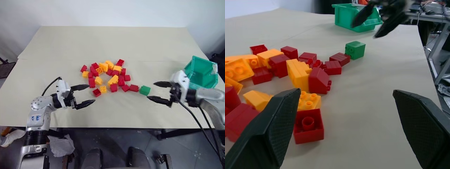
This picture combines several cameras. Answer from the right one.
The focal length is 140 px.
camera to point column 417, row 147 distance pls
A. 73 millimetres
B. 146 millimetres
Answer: A
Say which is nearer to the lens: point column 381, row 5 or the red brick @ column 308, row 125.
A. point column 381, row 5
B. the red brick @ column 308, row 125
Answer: B
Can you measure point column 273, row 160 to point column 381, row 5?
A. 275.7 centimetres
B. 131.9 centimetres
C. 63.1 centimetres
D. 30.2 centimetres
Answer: D
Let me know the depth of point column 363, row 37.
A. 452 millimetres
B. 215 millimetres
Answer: A
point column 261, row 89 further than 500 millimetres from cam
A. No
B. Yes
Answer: A
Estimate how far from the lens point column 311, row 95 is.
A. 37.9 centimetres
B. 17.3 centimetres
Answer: B
